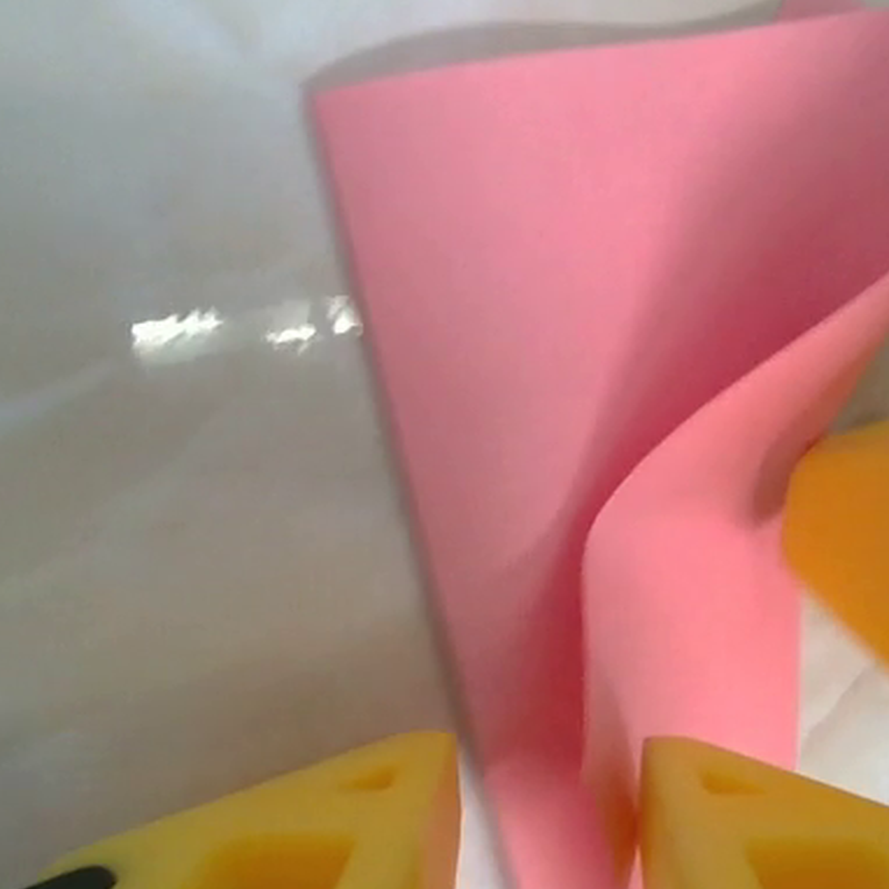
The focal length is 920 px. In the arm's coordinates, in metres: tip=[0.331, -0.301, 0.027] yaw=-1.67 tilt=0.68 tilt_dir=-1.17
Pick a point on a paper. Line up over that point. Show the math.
Paper: pixel (638, 259)
Where the gripper would land: (505, 744)
Error right in the picture ≈ 0.017 m
Error up in the picture ≈ 0.053 m
Picture right, in the arm's axes = (cos(yaw), sin(yaw)) = (cos(-1.67), sin(-1.67)) = (-0.099, -0.995)
Picture up, in the arm's axes = (-sin(yaw), cos(yaw)) = (0.995, -0.099)
Move = error right × picture right + error up × picture up = 0.017 × (-0.099, -0.995) + 0.053 × (0.995, -0.099) = (0.051, -0.022) m
Target = tip + move = (0.331, -0.301) + (0.051, -0.022) = (0.382, -0.323) m
Length of the move = √(0.051² + (-0.022)²) = 0.056 m
Already lined up (within 0.02 m)? 0.056 ≥ 0.02, so no
